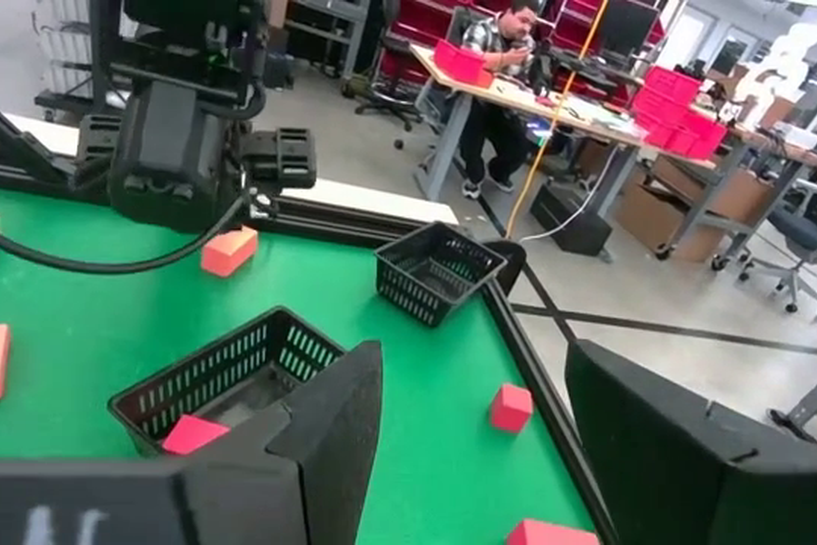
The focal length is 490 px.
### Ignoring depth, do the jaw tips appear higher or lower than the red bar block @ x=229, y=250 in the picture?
lower

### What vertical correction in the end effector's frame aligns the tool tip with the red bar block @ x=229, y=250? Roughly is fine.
down by 10 centimetres

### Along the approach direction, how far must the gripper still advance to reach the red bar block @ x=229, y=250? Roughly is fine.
about 38 centimetres

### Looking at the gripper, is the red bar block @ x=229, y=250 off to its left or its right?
left

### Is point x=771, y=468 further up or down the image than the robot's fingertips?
down

